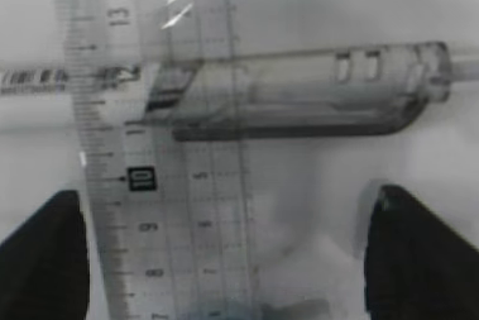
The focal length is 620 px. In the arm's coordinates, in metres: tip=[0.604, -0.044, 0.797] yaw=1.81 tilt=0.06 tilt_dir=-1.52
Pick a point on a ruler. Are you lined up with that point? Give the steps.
Ruler: pixel (154, 125)
Where the gripper would land: (224, 206)
Error right in the picture ≈ -0.012 m
Error up in the picture ≈ 0.018 m
Picture right, in the arm's axes = (cos(yaw), sin(yaw)) = (cos(1.81), sin(1.81)) = (-0.237, 0.972)
Picture up, in the arm's axes = (-sin(yaw), cos(yaw)) = (-0.972, -0.237)
Move = error right × picture right + error up × picture up = -0.012 × (-0.237, 0.972) + 0.018 × (-0.972, -0.237) = (-0.015, -0.016) m
Goal = tip + move = (0.604, -0.044) + (-0.015, -0.016) = (0.589, -0.060) m
Distance to move = √((-0.015)² + (-0.016)²) = 0.022 m
Lined up (within 0.02 m)? 0.022 ≥ 0.02, so no
